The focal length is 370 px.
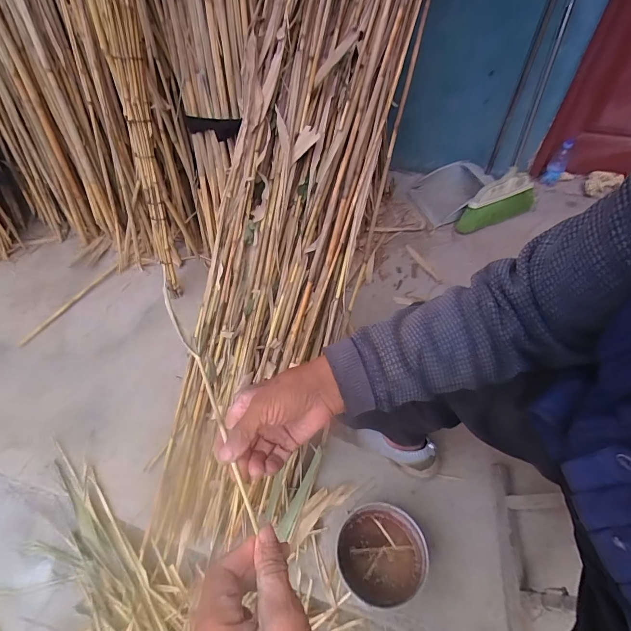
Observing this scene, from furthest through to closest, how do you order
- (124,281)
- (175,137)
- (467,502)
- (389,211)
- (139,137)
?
(389,211) → (124,281) → (175,137) → (139,137) → (467,502)

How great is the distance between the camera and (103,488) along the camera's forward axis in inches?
32.06

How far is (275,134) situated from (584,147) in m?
1.37

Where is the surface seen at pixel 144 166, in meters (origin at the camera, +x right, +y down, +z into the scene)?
(-0.427, -0.370, 0.927)

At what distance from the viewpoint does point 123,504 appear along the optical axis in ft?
2.57

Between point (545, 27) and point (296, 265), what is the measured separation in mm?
991

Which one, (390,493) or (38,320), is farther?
(38,320)

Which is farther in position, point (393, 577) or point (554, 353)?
point (393, 577)

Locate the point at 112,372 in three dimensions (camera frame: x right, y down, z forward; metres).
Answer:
(-0.541, 0.151, 0.990)

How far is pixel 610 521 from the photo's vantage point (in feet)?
0.85

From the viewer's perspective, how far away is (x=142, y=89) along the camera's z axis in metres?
0.88

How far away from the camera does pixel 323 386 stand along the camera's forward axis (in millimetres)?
362

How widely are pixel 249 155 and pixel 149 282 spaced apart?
768 mm

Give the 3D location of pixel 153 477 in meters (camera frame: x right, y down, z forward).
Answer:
(-0.352, 0.352, 0.807)

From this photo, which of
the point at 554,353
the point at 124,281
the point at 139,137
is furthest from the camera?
the point at 124,281

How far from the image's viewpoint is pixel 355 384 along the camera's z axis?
1.246ft

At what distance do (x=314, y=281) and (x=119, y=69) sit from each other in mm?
683

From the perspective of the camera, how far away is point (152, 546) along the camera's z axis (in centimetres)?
76.1

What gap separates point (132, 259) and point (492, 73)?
4.532 ft

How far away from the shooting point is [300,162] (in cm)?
60.6

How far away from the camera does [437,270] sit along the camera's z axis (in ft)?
3.93

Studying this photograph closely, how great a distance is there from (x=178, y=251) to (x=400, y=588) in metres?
1.12
